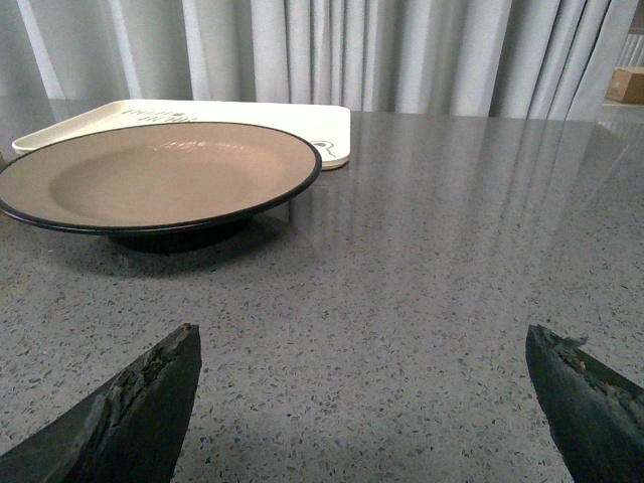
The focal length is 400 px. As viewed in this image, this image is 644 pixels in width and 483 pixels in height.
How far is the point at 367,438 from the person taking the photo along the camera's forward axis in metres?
0.157

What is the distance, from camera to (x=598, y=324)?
0.220m

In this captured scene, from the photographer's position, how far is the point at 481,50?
62.2cm

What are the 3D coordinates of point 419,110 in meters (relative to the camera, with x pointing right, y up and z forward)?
(0.163, 0.230, 0.675)

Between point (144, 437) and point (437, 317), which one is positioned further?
point (437, 317)

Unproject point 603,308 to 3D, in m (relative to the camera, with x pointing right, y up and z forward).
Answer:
(0.165, -0.036, 0.233)

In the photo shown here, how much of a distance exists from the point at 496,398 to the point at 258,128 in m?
0.292

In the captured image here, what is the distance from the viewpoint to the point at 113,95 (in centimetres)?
75.3

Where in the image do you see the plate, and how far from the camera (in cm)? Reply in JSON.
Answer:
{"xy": [152, 180], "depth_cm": 32.3}

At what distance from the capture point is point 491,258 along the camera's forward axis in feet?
0.911

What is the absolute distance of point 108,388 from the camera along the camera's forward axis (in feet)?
0.241

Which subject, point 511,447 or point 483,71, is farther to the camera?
point 483,71

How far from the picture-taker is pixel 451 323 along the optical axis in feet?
0.713

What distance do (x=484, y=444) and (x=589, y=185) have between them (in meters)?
0.349

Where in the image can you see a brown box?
[625,83]

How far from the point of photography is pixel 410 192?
14.96 inches

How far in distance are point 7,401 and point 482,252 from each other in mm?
281

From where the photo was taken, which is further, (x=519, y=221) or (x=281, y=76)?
(x=281, y=76)

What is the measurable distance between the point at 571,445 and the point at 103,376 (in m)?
0.181
